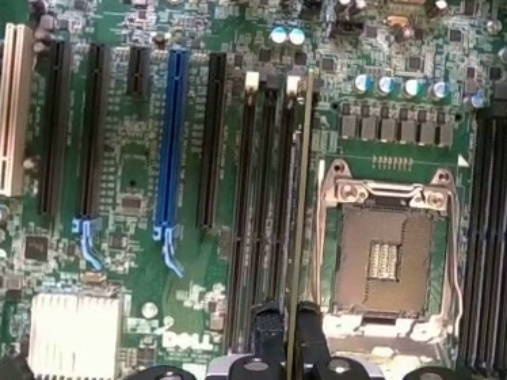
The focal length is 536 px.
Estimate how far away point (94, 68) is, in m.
0.269
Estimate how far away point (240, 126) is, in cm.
28.0
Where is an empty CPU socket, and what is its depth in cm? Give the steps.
Position in the image: (380, 249)
Edges: (379, 314), (389, 208)
Size in pixels = √((389 - 379)² + (314 - 208)²) = 106 px
True size ≈ 5.6 cm
Depth = focal length · true size / size in pixels = 536 · 5.6 / 106 = 28.3 cm
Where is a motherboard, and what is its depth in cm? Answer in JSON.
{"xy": [136, 167], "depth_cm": 27.9}
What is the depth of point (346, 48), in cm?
28.2
